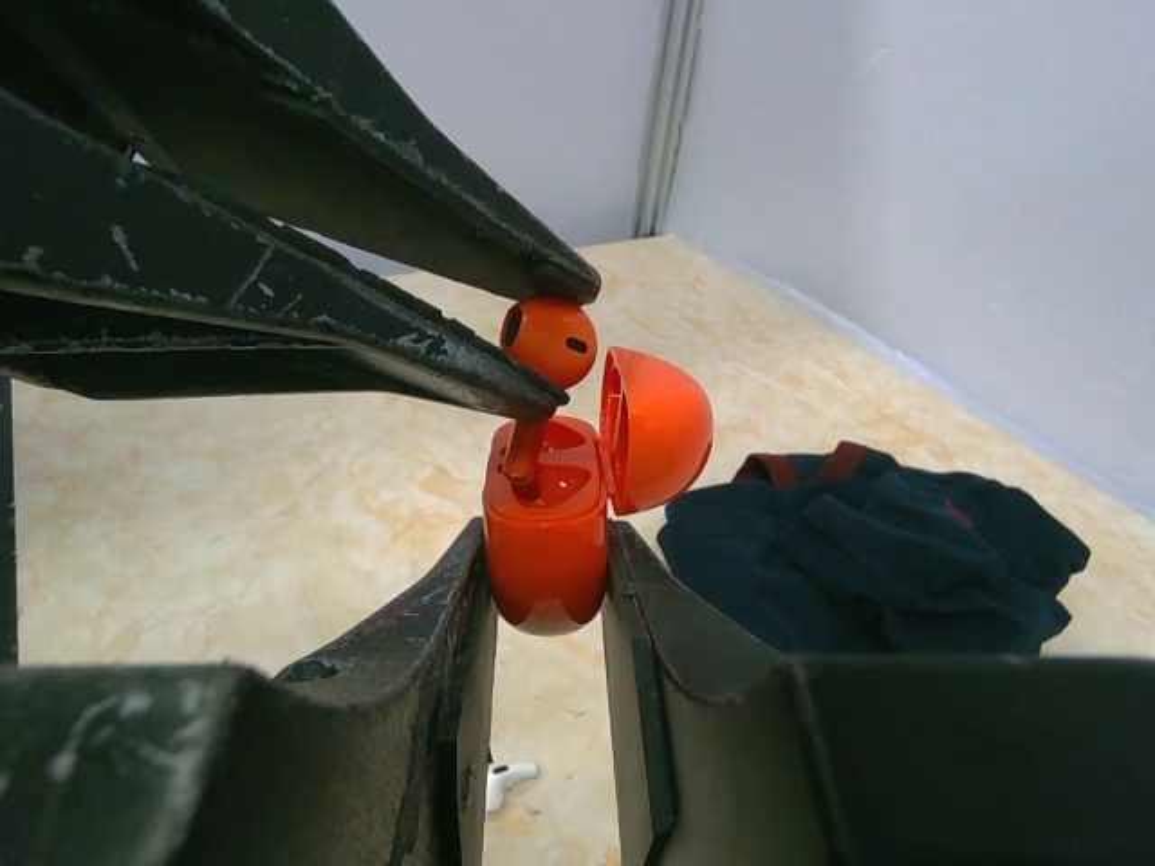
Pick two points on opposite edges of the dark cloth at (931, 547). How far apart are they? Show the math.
Physical size: about 23.7 cm
Endpoints: (661, 546), (1087, 549)
Size in the image = sqrt((1087 - 661)^2 + (549 - 546)^2) = 426 px
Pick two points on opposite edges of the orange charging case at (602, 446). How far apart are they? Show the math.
Physical size: about 4.8 cm
Endpoints: (493, 595), (665, 363)
Size in the image = sqrt((665 - 493)^2 + (595 - 363)^2) = 289 px
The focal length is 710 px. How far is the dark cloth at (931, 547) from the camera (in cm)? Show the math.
Depth = focal length * physical size / size in the image = 710 * 23.7 / 426 = 39.5 cm
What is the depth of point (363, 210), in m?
0.101
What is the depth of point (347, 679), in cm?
7.1
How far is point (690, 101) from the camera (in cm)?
85.6
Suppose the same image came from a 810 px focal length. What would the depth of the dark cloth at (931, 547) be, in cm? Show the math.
Depth = focal length * physical size / size in the image = 810 * 23.7 / 426 = 45.1 cm
